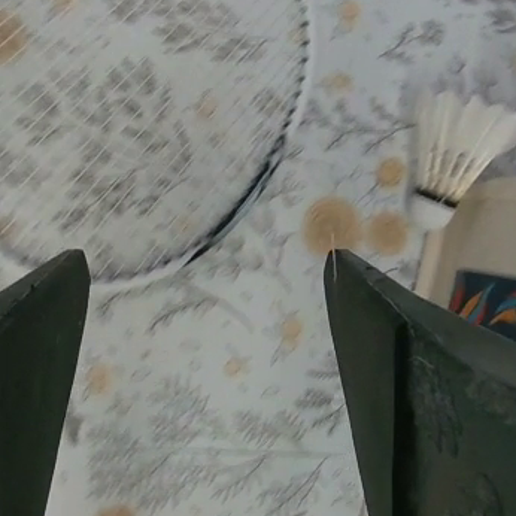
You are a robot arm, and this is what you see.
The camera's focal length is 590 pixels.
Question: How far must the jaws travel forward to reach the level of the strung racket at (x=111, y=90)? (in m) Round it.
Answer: 0.17 metres

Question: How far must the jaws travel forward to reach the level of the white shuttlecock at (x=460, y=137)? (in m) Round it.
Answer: 0.17 metres

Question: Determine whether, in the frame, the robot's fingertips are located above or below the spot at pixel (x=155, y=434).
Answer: above

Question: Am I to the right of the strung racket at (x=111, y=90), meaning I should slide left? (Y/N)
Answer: Y

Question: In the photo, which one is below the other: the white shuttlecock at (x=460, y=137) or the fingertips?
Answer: the fingertips

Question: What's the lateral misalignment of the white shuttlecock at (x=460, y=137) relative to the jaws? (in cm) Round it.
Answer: 16 centimetres to the right

